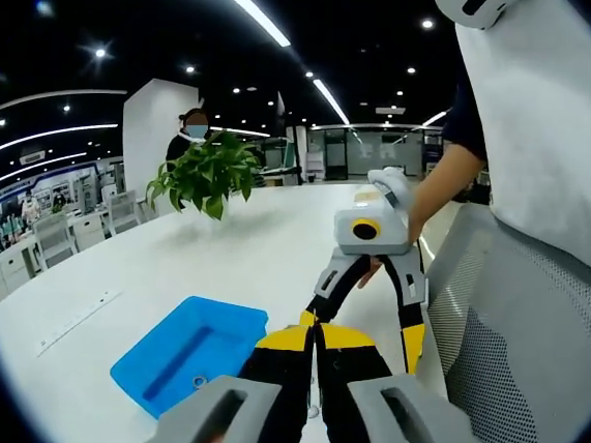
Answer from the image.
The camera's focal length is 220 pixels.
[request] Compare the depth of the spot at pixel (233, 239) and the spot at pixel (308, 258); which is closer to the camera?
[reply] spot at pixel (308, 258)
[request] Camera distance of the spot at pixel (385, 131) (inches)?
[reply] 199
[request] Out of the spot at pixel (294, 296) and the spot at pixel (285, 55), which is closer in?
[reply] spot at pixel (294, 296)
